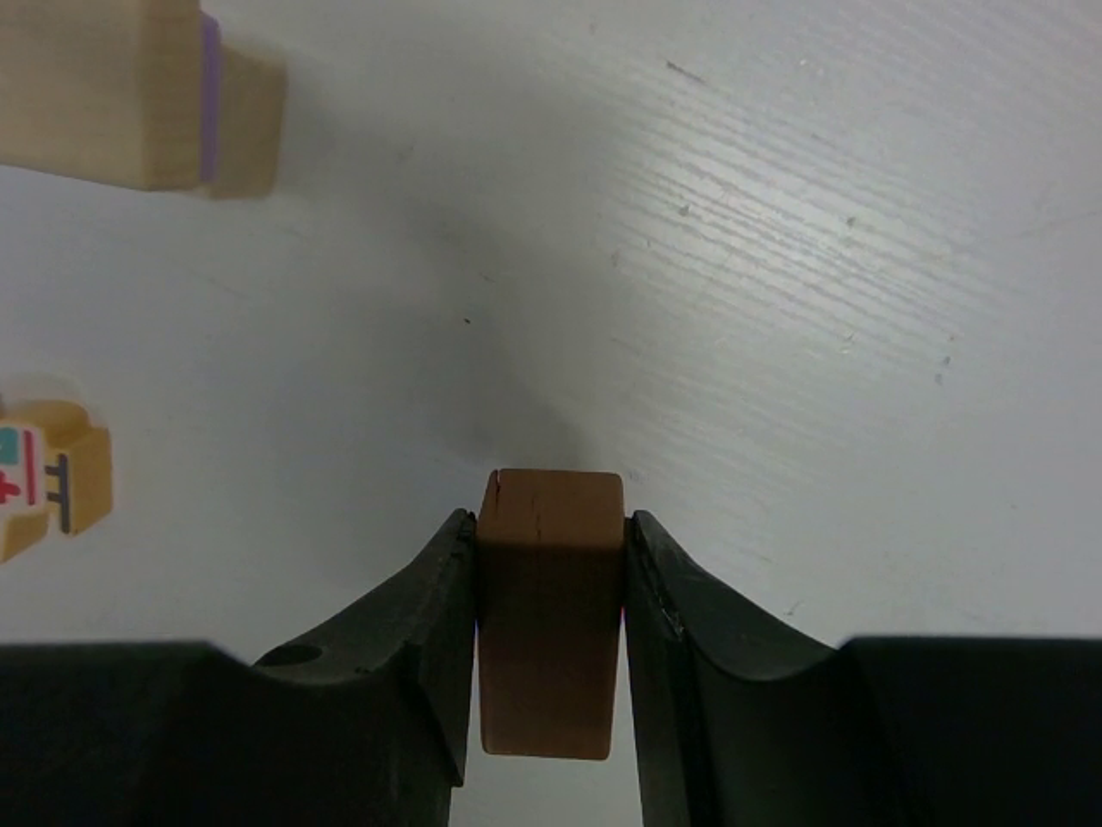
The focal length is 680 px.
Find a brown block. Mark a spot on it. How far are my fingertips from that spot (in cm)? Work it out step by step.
Where the fingertips would meet: at (550, 524), depth ≈ 14.9 cm
Brown block: at (548, 534), depth ≈ 12.7 cm
Forward = object depth - fingertip depth = 12.7 - 14.9 = -2.2 cm
Right of the fingertips ≈ 0.0 cm
Down from the fingertips ≈ -0.1 cm
Distance = sqrt(forward^2 + right^2 + down^2) = sqrt((-2.2)^2 + 0.0^2 + (-0.1)^2) = 2.2 cm
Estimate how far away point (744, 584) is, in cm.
19.2
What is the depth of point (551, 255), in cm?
16.4
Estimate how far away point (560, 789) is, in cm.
21.9
